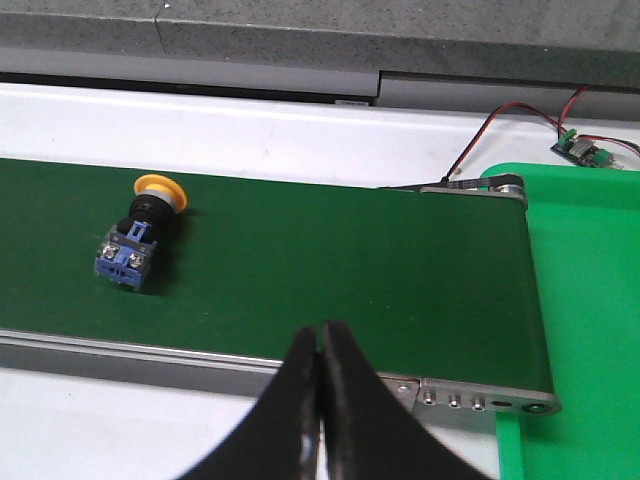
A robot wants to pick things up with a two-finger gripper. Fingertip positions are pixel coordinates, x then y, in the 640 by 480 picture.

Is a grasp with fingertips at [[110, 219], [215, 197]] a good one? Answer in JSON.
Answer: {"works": true}

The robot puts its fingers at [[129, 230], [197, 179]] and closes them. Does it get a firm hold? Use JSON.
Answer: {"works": false, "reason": "finger_hits_object"}

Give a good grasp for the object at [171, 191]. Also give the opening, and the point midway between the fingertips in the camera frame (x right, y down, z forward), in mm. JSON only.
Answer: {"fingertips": [[107, 222], [200, 237]], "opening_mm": 70, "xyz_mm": [-116, 1, 351]}

